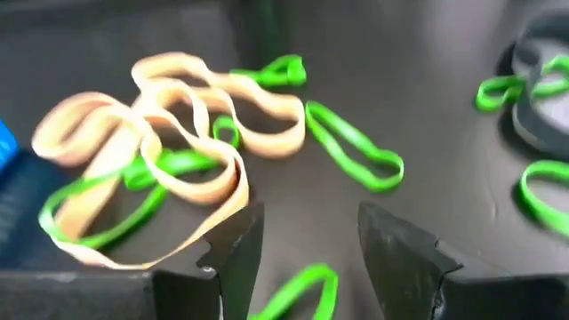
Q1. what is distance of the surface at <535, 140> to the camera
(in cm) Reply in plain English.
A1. The estimated depth of the surface at <535, 140> from the camera is 16.0cm.

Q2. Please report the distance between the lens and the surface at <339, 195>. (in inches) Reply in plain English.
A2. The surface at <339, 195> sits 6.1in from the camera.

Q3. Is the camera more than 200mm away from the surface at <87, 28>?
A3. yes

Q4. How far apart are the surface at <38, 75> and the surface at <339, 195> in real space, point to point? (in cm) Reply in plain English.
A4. The vector from the surface at <38, 75> to the surface at <339, 195> has a length of 30.0cm.

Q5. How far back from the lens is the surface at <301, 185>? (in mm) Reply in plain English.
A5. The z-distance from the camera to the surface at <301, 185> is 161mm.

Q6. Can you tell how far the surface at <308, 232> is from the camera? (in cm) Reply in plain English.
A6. Relative to the camera, the surface at <308, 232> sits at a depth of 14.3cm.

